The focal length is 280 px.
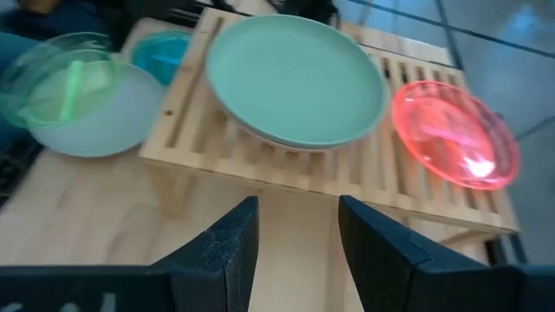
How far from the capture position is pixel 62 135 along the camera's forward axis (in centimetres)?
42.3

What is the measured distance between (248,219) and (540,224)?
6.976 feet

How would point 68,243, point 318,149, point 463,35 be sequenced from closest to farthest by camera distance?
point 318,149
point 68,243
point 463,35

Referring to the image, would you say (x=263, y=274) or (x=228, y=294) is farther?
(x=263, y=274)

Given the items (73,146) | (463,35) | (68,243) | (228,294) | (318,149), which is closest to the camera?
(228,294)

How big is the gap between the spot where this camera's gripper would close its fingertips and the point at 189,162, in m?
0.18

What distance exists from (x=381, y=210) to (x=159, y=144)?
9.16 inches

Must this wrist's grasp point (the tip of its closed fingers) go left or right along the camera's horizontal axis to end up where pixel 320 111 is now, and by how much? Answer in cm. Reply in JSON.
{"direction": "right", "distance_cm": 3.3}

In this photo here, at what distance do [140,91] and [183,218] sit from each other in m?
0.25

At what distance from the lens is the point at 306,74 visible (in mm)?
288

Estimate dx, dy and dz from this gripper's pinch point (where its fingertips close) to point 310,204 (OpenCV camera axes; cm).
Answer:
(4.8, 5.7, 34.3)

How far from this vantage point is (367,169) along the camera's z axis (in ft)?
0.99

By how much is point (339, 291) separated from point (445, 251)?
369 mm

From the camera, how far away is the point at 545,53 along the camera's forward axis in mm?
2600

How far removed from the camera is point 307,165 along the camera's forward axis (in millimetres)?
289

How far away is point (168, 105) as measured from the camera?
0.30 m

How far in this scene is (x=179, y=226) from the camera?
1.295 ft

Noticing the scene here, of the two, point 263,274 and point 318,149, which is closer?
point 318,149

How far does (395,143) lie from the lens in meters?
0.33

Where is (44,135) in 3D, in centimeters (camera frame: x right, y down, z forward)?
(-33.5, -3.3, 40.5)

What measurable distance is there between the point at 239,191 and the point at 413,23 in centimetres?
266.2

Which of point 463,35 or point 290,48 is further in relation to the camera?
point 463,35

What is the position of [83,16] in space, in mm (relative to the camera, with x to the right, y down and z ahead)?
(-650, -481, 947)

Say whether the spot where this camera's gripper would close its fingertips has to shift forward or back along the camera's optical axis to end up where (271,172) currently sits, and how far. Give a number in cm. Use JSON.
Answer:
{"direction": "forward", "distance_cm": 16.9}

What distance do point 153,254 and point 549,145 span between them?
258.9cm

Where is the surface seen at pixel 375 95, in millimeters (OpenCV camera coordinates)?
(97, -59, 268)

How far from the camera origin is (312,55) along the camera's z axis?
29.8 centimetres
